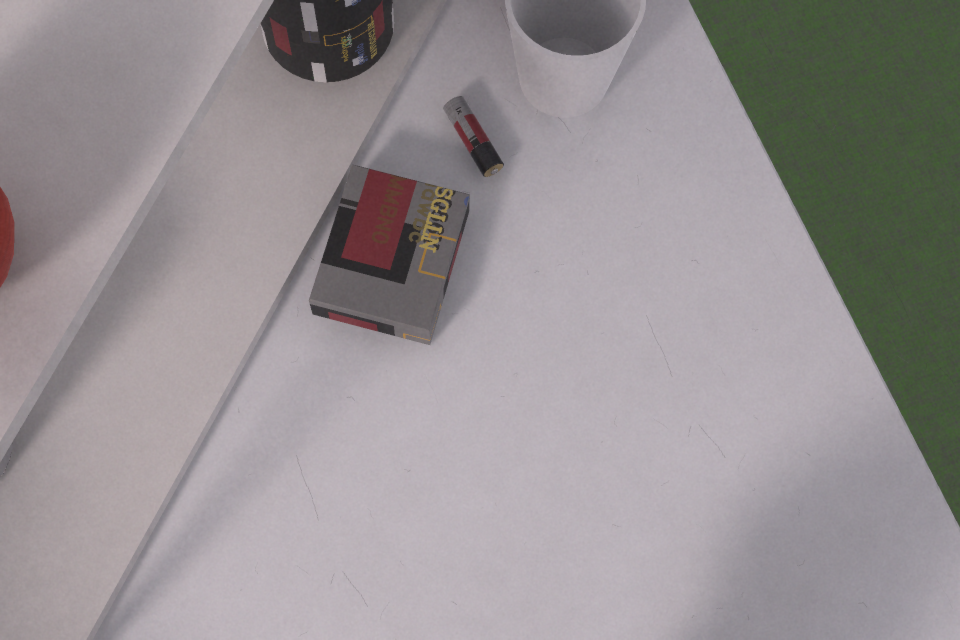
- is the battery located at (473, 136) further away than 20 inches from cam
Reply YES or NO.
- YES
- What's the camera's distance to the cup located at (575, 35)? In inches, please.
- roughly 38.4 inches
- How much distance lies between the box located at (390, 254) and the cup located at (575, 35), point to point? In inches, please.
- roughly 7.3 inches
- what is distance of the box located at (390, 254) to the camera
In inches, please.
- roughly 35.8 inches
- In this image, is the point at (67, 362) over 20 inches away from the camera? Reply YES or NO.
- YES
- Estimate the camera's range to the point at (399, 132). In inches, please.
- roughly 37.9 inches
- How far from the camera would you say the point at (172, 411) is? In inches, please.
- roughly 35.2 inches
